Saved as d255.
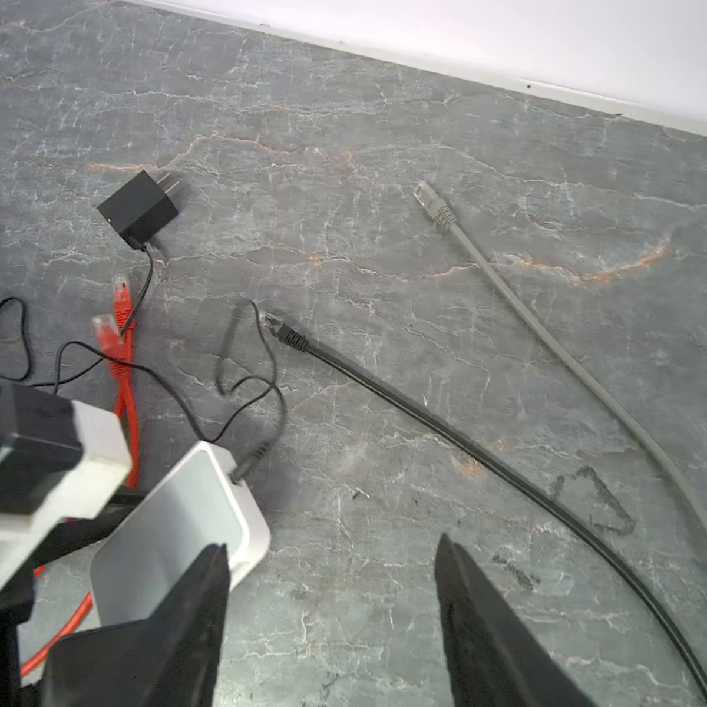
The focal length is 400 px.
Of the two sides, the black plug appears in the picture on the left.
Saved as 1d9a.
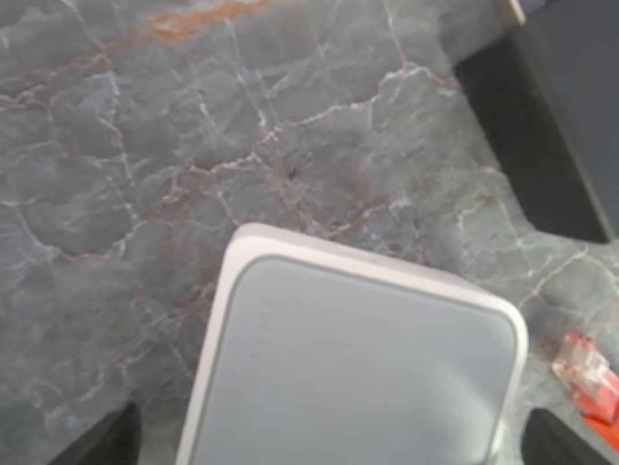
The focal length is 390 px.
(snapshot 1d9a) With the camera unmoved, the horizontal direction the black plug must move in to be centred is left.
